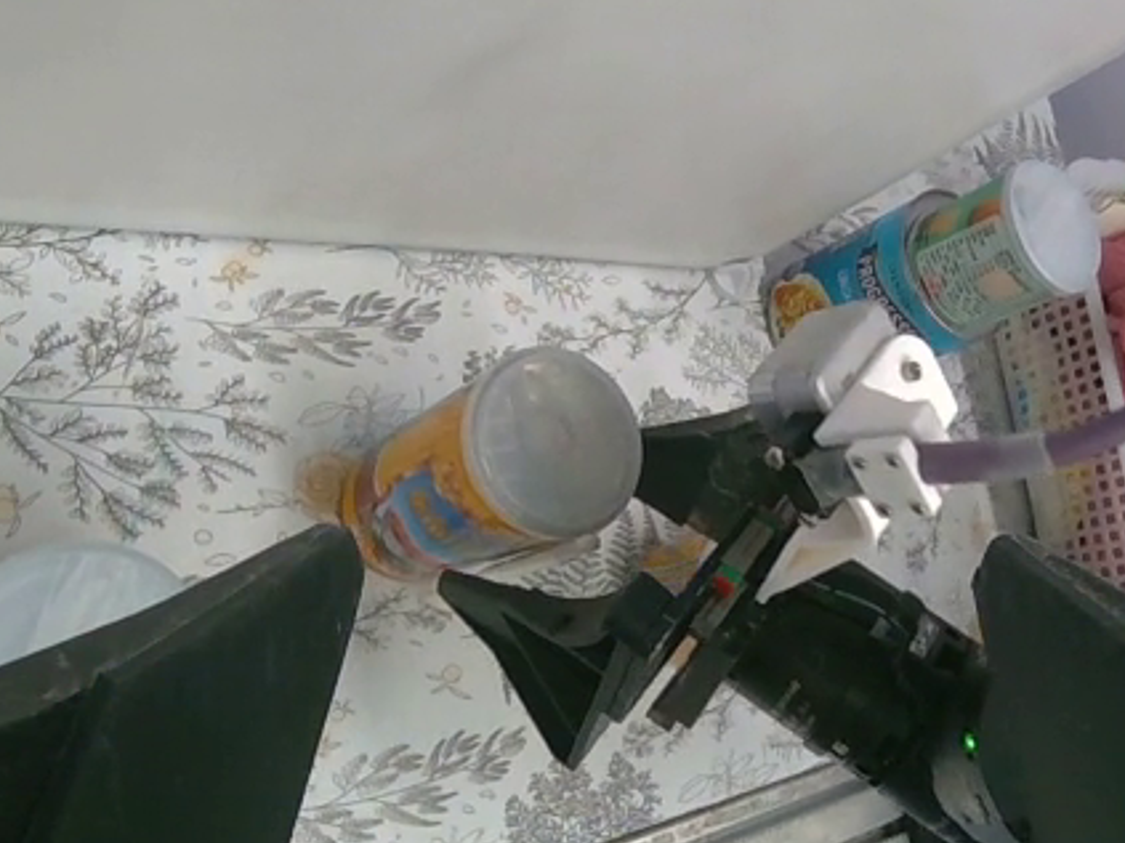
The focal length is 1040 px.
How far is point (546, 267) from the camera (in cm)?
53.4
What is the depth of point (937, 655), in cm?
31.3
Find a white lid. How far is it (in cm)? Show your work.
Position in the image: (1051, 214)
Edge pixels: (1026, 163), (1082, 289)
Apparent size = √((1082 − 1026)² + (289 − 163)²) = 138 px
Physical size ≈ 6.6 cm
Depth = focal length × physical size ÷ apparent size = 1040 × 6.6 ÷ 138 = 49.7 cm
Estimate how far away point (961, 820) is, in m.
0.296
